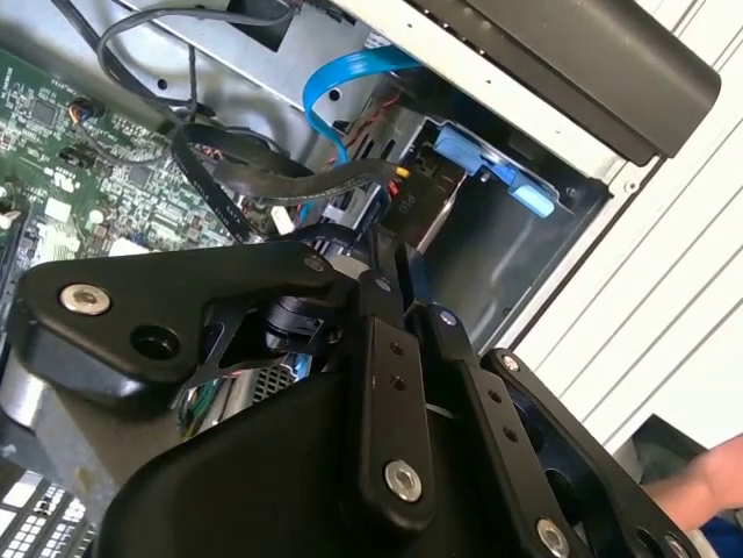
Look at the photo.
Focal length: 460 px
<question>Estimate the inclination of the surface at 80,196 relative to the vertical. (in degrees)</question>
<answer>87</answer>
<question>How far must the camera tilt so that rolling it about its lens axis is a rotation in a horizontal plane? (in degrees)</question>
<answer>26</answer>
